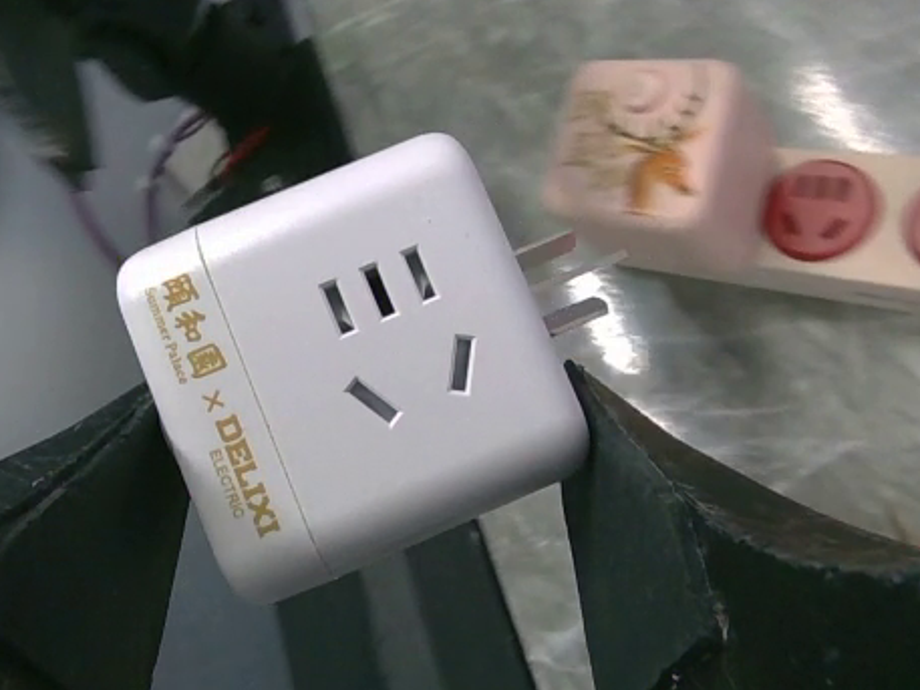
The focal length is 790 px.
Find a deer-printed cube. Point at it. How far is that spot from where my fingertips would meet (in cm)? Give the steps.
Where the fingertips would meet: pixel (377, 381), depth ≈ 14.9 cm
Deer-printed cube: pixel (661, 171), depth ≈ 24.1 cm
Ahead = object depth - fingertip depth = 24.1 - 14.9 = 9.2 cm
Right of the fingertips ≈ 8.3 cm
Down from the fingertips ≈ -5.2 cm
Distance = sqrt(ahead^2 + right^2 + down^2) = sqrt(9.2^2 + 8.3^2 + (-5.2)^2) = 13.4 cm
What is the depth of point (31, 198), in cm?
66.8
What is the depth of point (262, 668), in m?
0.38
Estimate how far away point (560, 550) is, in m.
0.32
